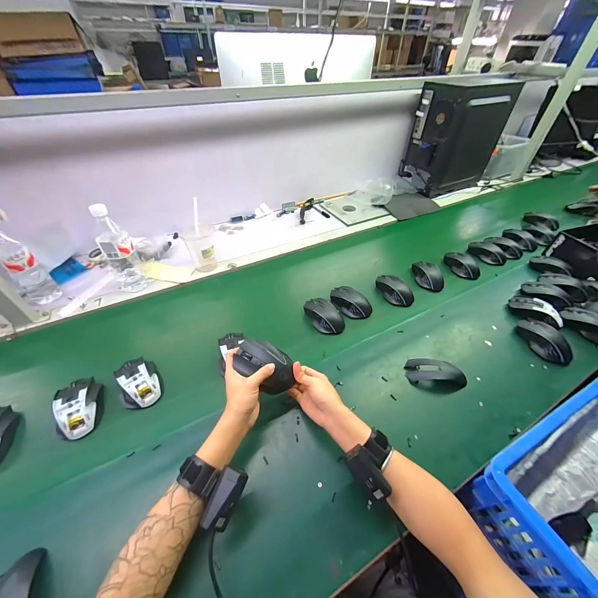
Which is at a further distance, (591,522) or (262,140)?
(262,140)

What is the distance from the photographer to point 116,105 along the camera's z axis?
0.684 meters

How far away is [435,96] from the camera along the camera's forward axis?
98.3 centimetres

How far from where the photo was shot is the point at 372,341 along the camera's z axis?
0.629 metres

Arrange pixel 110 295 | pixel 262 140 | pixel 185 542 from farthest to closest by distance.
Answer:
pixel 262 140
pixel 110 295
pixel 185 542

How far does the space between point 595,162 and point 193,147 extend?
2.328 metres

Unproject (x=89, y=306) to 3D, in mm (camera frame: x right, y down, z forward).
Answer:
(-546, 18, 697)

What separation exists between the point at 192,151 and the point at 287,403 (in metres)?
0.798

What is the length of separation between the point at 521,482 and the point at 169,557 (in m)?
0.586

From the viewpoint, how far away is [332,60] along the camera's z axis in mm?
1002

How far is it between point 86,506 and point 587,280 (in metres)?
1.250

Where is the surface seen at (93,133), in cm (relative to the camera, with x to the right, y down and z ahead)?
(-52.1, -42.1, 68.1)

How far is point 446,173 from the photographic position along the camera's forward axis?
108.7 centimetres

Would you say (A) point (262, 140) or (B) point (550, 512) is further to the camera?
(A) point (262, 140)

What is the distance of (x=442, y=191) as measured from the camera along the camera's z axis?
1.138 m

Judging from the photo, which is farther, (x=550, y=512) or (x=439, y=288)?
(x=439, y=288)

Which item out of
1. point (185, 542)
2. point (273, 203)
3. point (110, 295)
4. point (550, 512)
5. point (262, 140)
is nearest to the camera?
point (185, 542)

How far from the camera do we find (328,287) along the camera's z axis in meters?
0.770

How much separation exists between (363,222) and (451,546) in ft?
2.960

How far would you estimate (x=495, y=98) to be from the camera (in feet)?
3.143

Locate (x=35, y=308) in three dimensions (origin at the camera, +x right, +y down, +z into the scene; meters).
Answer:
(-0.673, 0.025, 0.683)

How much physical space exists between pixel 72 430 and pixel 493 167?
1851 millimetres

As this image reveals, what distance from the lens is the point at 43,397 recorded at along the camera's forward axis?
0.569 meters
